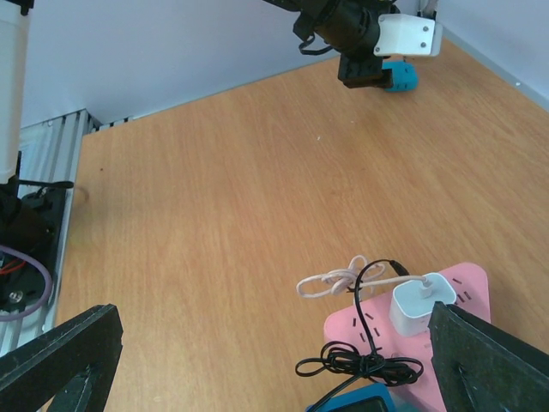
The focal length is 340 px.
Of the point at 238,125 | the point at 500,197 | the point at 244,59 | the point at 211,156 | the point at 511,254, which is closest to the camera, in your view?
the point at 511,254

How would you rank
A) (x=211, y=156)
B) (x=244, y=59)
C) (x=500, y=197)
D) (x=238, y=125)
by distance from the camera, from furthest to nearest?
(x=244, y=59)
(x=238, y=125)
(x=211, y=156)
(x=500, y=197)

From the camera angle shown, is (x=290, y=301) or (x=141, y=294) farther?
(x=141, y=294)

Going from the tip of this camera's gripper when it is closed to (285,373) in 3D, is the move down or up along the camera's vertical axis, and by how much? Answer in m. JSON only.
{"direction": "down", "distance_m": 0.130}

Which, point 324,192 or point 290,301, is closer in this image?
point 290,301

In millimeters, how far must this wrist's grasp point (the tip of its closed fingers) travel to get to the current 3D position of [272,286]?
292

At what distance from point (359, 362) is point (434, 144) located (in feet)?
1.121

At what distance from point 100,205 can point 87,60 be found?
0.297m

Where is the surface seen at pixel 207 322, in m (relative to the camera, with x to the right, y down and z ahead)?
(-0.071, 0.130, 0.368)

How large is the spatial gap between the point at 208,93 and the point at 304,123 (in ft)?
0.912

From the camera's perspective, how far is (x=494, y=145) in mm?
447

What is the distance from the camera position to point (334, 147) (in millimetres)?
497

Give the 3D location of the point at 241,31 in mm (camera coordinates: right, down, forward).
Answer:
(-58, -328, 640)

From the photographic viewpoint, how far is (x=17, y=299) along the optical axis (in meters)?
0.411

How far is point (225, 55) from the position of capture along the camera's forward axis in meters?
0.667

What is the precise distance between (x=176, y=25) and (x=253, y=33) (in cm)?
14.4

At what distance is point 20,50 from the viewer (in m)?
0.305

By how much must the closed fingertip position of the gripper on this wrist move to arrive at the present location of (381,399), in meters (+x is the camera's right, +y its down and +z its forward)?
(0.059, 0.074, 0.088)

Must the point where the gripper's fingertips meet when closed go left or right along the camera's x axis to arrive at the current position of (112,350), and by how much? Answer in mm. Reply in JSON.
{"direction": "left", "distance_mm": 44}

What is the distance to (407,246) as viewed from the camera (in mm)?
381

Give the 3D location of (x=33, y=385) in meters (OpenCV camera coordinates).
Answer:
(-0.045, 0.034, 0.063)

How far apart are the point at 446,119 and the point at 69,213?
0.581 metres

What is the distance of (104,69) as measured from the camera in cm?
63.4

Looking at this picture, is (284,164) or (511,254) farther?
(284,164)

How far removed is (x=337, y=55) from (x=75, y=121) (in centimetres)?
53.4

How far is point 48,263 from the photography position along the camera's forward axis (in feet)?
1.451

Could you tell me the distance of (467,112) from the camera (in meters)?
0.493
